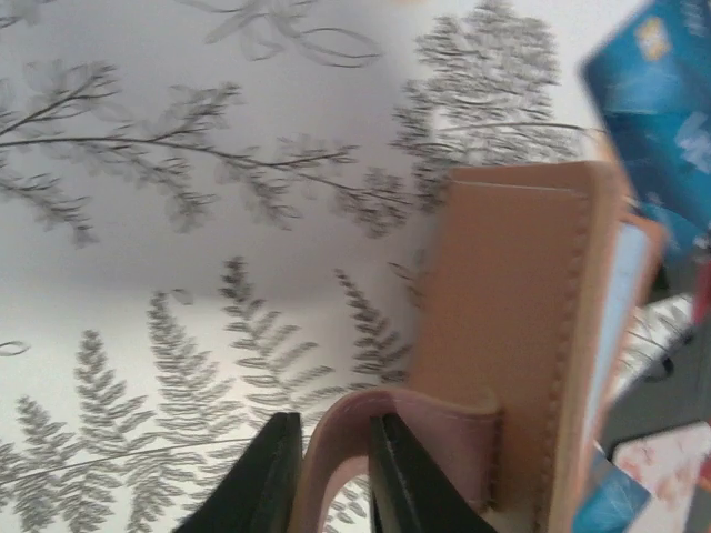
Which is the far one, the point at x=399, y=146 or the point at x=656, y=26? the point at x=656, y=26
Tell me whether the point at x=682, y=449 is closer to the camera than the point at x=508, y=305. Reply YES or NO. NO
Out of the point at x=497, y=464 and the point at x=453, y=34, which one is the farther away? the point at x=453, y=34
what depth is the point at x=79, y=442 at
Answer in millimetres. 114 mm
